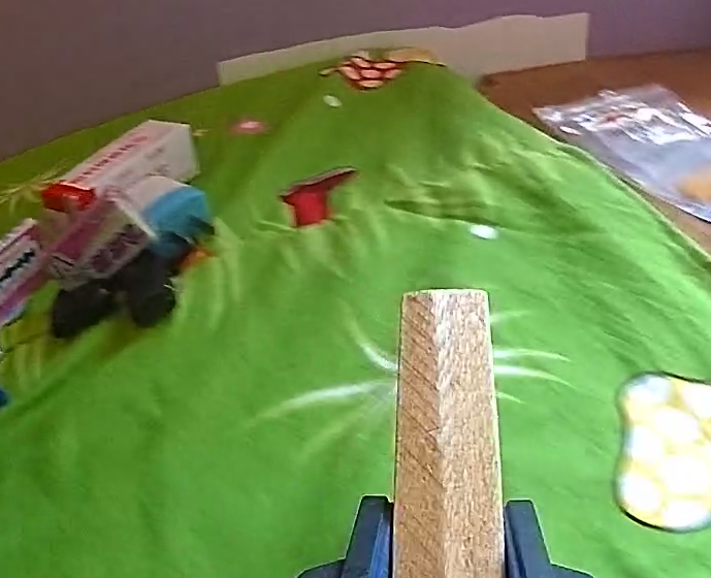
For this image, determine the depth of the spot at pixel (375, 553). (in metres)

Estimated at 0.096m.

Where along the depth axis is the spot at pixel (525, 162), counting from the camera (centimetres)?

Roughly 28.4cm.

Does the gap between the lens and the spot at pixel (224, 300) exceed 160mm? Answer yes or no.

Yes.

